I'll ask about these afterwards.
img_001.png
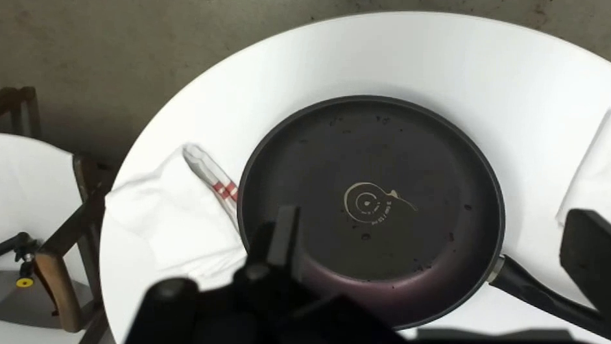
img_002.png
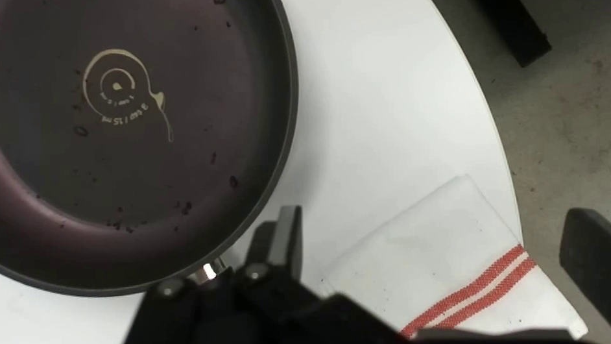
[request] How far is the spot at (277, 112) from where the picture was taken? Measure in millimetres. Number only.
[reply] 371
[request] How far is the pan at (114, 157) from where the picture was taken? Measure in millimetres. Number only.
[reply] 423
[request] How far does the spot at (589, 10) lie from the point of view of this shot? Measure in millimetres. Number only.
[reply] 1068
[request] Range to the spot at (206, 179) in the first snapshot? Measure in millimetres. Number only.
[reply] 631
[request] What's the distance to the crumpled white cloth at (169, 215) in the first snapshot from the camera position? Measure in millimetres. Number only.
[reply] 645
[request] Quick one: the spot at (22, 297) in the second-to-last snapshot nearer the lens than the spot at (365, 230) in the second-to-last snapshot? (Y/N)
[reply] N
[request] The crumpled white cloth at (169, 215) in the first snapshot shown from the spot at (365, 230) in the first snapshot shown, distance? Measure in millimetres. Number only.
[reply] 260
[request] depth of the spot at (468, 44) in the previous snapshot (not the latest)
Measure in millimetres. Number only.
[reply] 513
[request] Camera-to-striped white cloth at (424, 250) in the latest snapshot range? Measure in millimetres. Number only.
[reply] 386
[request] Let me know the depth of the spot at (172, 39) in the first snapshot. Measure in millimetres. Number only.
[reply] 1375
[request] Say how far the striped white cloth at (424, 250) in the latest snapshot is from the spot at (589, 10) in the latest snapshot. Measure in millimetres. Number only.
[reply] 991
